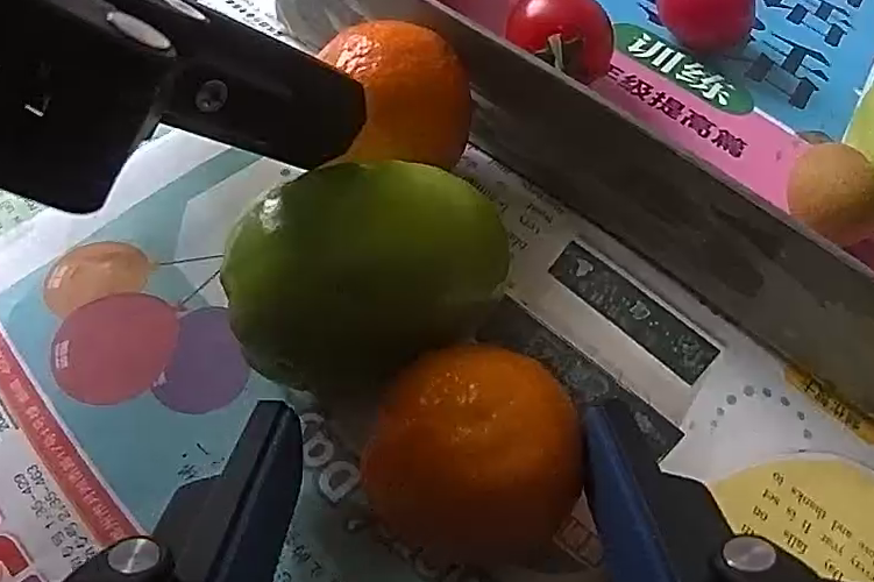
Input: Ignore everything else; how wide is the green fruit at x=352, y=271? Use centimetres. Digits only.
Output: 3.7
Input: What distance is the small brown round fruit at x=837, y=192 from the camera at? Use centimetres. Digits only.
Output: 15.2
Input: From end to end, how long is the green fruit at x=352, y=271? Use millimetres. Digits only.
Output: 52
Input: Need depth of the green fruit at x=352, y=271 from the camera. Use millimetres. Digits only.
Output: 116
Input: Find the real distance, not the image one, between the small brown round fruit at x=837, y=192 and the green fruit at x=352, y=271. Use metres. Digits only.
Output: 0.115
